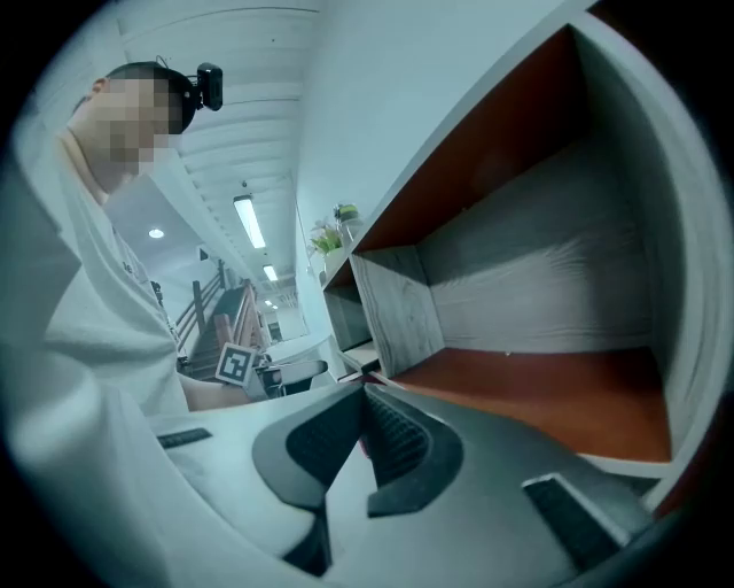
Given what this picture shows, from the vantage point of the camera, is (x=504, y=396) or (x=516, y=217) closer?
(x=504, y=396)

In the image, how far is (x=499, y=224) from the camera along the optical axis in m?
0.168

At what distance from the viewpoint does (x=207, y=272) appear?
290.9 centimetres

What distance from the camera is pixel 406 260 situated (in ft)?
0.948

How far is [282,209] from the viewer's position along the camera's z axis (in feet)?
7.254

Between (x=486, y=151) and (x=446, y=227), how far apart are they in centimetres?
14.7

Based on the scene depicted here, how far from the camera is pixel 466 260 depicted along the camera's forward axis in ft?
0.730

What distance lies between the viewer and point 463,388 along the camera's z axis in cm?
15.9

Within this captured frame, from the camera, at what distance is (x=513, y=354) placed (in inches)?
6.90

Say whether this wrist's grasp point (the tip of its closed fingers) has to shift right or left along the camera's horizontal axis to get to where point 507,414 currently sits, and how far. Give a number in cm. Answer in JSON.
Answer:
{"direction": "right", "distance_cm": 12.0}

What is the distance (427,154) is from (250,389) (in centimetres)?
36.1

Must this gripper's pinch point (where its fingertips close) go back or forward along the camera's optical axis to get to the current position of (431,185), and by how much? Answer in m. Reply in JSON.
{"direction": "forward", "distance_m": 0.027}

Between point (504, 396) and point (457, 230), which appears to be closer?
point (504, 396)

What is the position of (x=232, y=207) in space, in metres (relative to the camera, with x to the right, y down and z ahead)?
(-1.749, -1.090, 1.763)

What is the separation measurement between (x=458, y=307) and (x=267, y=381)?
1.094ft

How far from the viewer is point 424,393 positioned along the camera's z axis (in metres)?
0.177

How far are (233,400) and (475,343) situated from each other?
16.12 inches

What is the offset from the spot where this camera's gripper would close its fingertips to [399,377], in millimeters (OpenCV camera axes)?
(53, 71, 129)

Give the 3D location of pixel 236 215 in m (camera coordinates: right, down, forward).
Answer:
(-1.801, -1.052, 1.930)

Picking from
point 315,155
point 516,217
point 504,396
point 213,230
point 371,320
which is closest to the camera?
point 504,396

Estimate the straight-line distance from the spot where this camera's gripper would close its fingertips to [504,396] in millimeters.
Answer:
139

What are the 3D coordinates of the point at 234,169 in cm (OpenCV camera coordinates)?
(-138.3, -126.9, 130.3)

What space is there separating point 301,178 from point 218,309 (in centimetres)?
329.0

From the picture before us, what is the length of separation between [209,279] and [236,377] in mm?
4226

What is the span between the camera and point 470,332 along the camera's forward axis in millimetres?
238

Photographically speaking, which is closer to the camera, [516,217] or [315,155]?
[516,217]

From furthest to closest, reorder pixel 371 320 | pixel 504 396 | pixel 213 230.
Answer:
1. pixel 213 230
2. pixel 371 320
3. pixel 504 396
